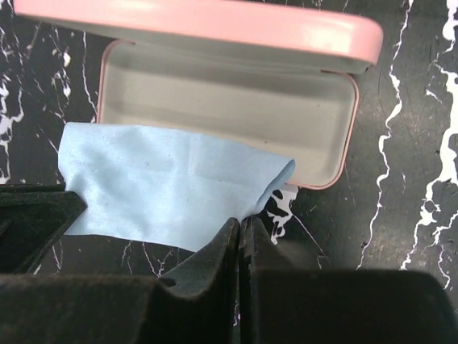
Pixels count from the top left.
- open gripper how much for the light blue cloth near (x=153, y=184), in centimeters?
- 6.1 centimeters
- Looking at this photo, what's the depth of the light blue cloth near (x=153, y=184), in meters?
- 0.173 meters
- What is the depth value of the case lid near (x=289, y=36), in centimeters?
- 11.4 centimeters
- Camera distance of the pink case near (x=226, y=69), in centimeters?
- 20.1 centimeters
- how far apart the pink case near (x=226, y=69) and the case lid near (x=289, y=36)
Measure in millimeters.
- 95 millimeters
